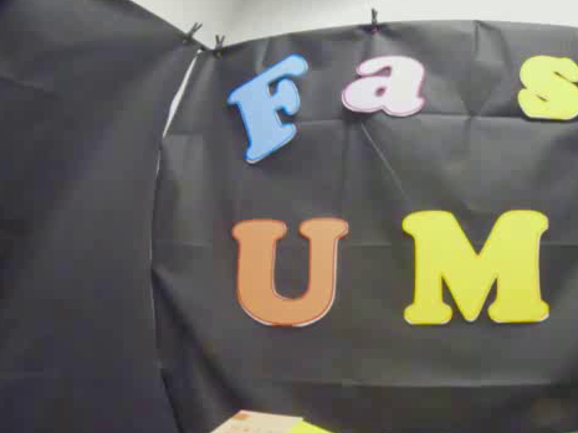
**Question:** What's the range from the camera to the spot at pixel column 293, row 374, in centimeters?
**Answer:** about 93.1 cm

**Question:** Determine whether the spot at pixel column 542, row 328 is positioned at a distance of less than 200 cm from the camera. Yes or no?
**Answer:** yes

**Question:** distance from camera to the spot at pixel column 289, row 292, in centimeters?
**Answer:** about 100.3 cm

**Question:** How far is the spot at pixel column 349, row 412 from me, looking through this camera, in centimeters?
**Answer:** about 84.2 cm

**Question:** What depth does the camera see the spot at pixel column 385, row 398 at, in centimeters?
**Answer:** about 81.2 cm

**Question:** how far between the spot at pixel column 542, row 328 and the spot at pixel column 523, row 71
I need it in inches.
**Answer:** about 32.4 in

